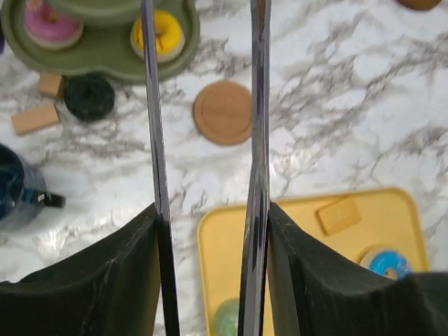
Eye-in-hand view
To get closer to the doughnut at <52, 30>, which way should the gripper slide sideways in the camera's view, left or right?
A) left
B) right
A
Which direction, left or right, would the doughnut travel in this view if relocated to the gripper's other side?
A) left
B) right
B
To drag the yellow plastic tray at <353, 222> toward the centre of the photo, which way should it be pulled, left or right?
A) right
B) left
B
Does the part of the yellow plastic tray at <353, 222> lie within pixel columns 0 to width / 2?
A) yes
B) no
B
